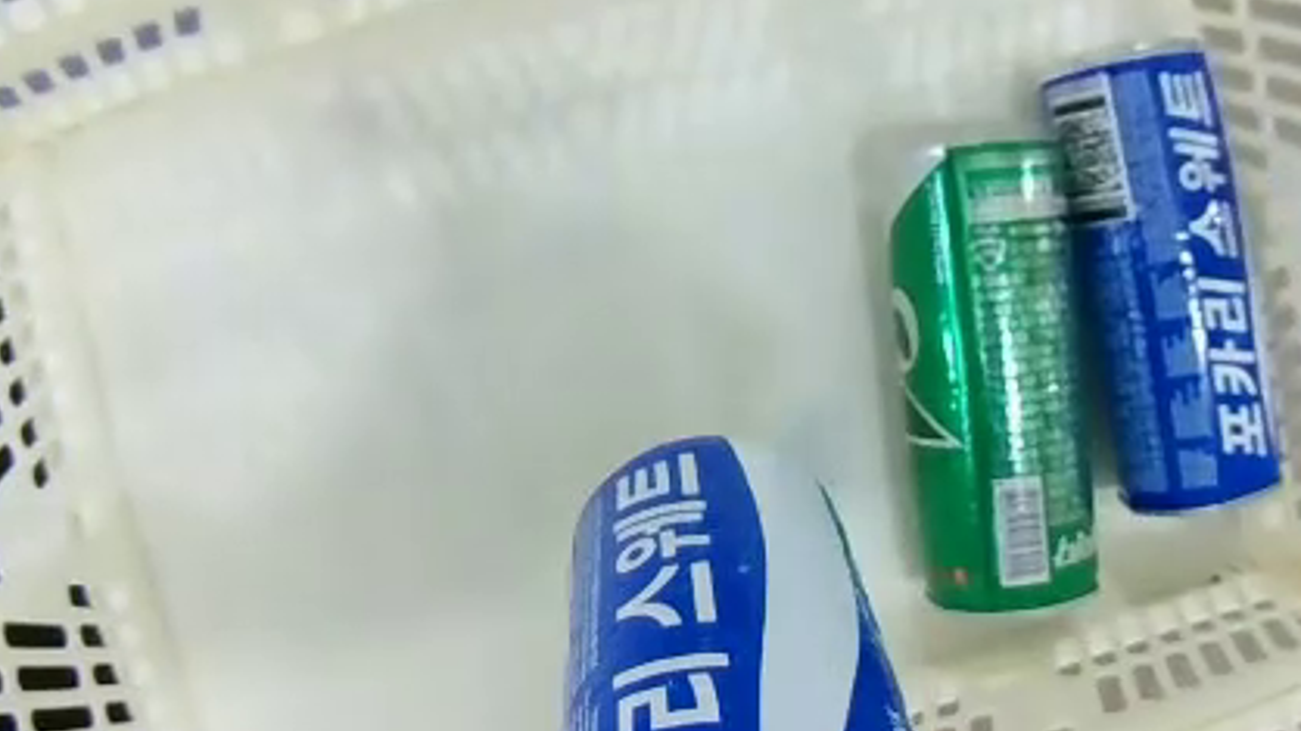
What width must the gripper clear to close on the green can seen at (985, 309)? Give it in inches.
Approximately 1.9 inches

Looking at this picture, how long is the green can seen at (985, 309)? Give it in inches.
Approximately 4.8 inches

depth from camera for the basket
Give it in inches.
Approximately 11.9 inches

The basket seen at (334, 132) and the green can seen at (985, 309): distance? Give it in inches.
Approximately 7.4 inches

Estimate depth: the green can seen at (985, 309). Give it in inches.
Approximately 11.2 inches

